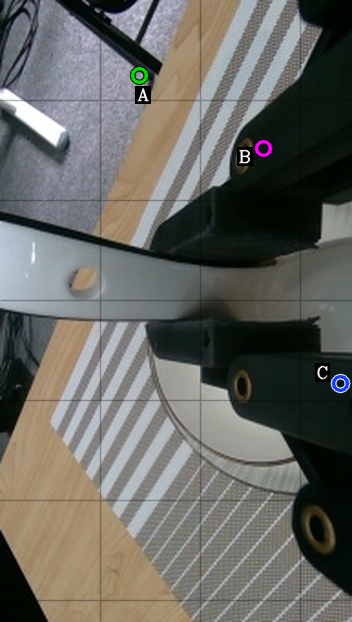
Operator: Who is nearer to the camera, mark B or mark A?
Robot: mark B
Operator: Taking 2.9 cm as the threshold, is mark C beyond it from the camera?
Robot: yes
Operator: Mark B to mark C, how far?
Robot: 4.1 cm
